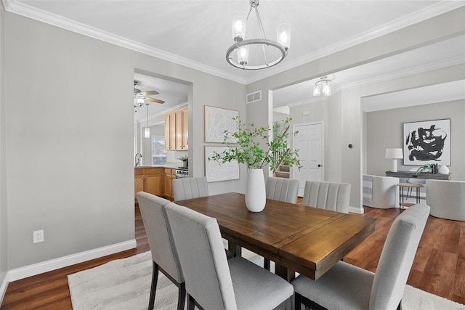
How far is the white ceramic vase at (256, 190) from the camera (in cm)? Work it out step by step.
Opposite edges: (255, 168), (255, 212)
Physical size ≈ 35.5 cm
Apparent size = 212 - 168 = 44 px
Focal length ≈ 220 px
Distance = focal length * physical size / apparent size = 220 * 35.5 / 44 = 177.5 cm
